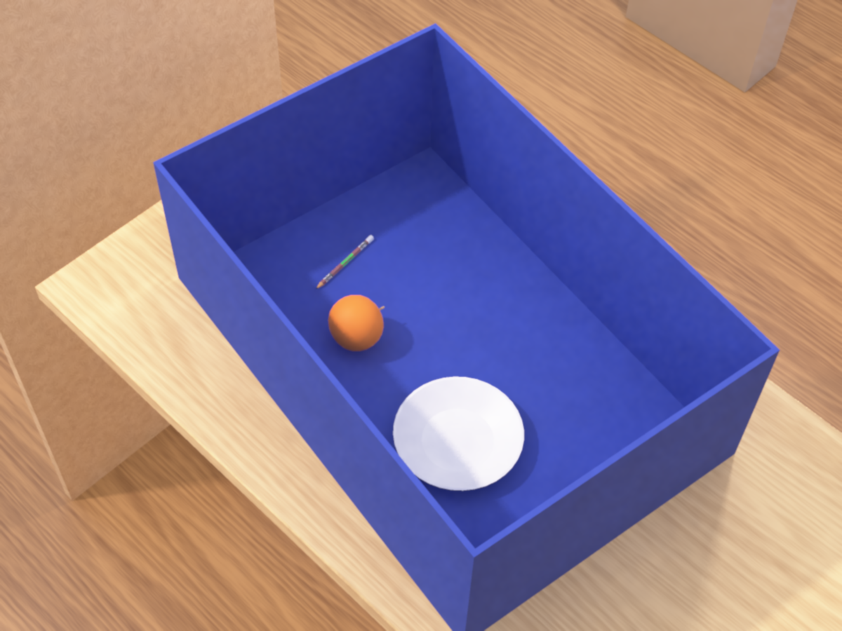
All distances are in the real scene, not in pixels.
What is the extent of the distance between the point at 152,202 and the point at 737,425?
99.7cm

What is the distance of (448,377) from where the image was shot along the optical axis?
1.575 metres

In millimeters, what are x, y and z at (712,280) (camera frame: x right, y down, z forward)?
(598, -73, 2712)

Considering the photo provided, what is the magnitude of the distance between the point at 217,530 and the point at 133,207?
0.658 m

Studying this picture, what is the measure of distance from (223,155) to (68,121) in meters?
0.343

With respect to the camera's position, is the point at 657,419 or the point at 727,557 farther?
the point at 657,419

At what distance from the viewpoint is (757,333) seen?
4.537 feet

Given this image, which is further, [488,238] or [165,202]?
[488,238]

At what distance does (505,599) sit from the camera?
138.9 cm

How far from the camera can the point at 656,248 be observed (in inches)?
57.56

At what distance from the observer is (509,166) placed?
65.15 inches

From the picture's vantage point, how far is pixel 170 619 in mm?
2269

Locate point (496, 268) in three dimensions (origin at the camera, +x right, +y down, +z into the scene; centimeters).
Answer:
(9.7, -6.1, 169.9)

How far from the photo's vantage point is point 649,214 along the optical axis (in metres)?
2.809

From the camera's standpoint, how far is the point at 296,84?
3012 mm

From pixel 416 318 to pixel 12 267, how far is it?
627 mm

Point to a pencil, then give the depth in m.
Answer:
[345,261], 1.692 m
